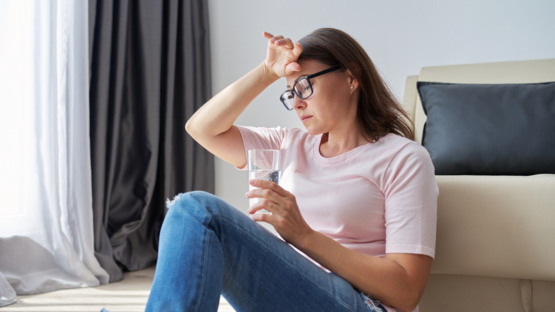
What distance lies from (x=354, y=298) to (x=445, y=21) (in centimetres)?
194

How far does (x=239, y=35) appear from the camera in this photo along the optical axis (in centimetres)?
308

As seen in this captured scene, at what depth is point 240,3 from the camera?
3.06 meters

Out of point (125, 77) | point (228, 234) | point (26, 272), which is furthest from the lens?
point (125, 77)

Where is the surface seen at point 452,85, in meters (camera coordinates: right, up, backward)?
(0.71, 0.29, -2.06)

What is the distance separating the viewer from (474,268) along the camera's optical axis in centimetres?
139

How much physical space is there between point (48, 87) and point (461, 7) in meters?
2.01

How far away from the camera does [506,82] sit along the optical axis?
2.21 m

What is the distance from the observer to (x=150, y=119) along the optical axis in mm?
2760

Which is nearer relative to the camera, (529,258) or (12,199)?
(529,258)

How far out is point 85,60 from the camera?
2.42 meters

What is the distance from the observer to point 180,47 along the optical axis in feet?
9.90

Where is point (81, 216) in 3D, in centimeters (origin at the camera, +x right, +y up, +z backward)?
(-93, -29, -238)

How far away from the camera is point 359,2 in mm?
2744

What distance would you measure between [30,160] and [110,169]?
0.40 meters

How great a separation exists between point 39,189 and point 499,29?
2.30 m

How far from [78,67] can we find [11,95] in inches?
12.6

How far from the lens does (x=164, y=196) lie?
2.93m

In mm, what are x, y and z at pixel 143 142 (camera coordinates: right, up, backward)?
(-744, 73, -2803)

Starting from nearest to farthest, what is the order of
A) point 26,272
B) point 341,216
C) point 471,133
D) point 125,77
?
point 341,216 < point 471,133 < point 26,272 < point 125,77

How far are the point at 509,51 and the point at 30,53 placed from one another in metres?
2.23

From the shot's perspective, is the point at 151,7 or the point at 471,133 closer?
the point at 471,133
